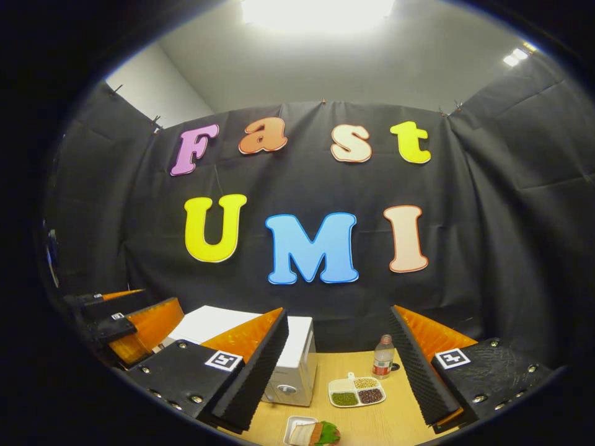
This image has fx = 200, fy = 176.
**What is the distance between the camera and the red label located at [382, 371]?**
About 39.7 cm.

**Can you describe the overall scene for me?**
A wide fisheye view shows a gripper with black and orange jaws reaching toward a table, with a black cloth backdrop behind it. Large colourful letters are mounted on the cloth, and several items, including a dish with compartments and a white appliance, sit on the table. Bright ceiling lights shine from above.

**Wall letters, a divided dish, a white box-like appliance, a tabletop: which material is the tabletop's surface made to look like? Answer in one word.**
Wood

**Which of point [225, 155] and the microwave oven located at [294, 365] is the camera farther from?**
Point [225, 155].

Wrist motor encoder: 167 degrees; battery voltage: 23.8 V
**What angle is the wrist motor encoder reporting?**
167 degrees

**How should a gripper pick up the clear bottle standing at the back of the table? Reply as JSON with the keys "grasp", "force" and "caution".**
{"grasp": "close the jaws around the sides of the body", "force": "gentle to moderate", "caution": "keep it upright and avoid crushing the plastic or knocking it over"}

